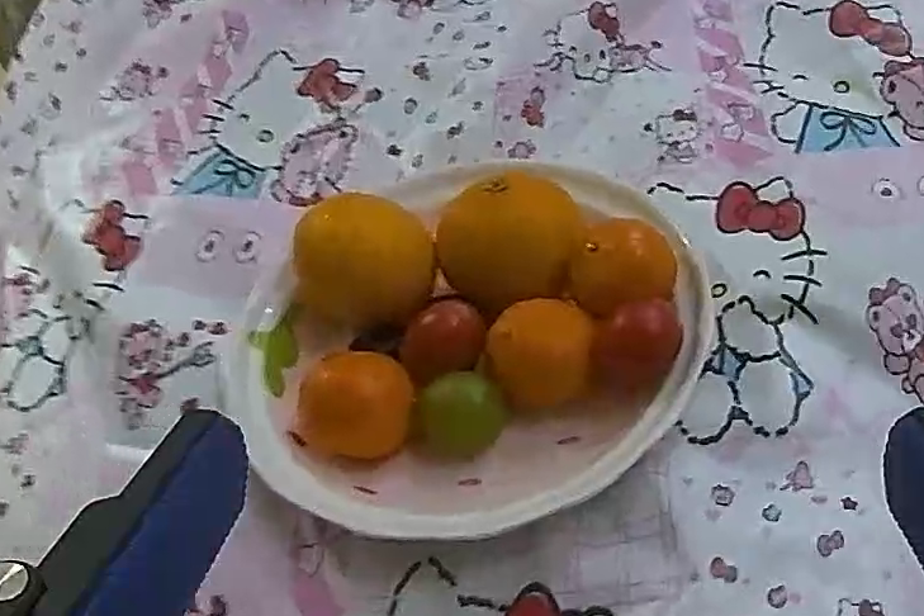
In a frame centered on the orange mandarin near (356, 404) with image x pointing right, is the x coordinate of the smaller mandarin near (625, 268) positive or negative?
positive

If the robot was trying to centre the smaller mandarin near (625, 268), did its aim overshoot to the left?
yes

